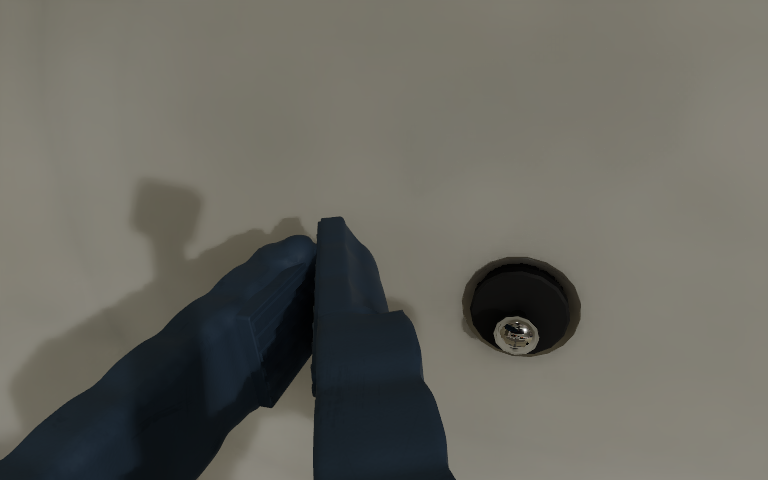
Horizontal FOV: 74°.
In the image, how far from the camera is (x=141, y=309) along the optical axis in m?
0.292

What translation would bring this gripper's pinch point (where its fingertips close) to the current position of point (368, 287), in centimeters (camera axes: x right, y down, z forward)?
(1.9, 0.6, -4.1)

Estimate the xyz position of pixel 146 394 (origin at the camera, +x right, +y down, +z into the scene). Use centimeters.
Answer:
(-5.0, 3.3, 10.8)

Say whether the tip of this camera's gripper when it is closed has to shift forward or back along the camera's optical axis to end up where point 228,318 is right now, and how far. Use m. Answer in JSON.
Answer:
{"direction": "back", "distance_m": 0.061}

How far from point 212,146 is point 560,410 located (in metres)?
0.224

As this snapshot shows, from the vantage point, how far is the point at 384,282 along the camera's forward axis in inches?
10.32

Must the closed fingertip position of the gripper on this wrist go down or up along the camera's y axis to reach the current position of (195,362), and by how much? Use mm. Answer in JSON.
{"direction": "down", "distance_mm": 20}

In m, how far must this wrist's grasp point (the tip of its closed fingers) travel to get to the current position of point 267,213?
0.086

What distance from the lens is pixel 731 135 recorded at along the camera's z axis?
0.190 meters

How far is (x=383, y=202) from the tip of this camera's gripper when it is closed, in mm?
62

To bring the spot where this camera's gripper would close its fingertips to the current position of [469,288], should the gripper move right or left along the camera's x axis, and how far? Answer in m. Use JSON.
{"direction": "right", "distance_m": 0.065}

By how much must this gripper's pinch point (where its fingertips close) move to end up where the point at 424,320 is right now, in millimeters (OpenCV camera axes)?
(44, 33, 72)

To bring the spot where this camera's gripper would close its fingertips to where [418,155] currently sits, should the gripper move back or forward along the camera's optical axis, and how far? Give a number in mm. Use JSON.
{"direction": "forward", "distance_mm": 37}

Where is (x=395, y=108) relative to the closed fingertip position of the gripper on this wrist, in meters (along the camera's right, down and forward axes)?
(0.028, -0.066, 0.031)

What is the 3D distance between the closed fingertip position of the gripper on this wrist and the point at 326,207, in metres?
0.067

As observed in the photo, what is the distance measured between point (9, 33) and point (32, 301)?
0.131m

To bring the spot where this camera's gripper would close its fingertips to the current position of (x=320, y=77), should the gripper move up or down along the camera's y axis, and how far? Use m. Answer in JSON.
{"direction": "up", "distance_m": 0.081}

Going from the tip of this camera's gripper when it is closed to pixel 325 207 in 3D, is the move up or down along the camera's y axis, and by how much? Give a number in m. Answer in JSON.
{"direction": "up", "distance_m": 0.025}

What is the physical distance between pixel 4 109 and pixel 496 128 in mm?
221

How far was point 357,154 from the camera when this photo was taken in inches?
9.36
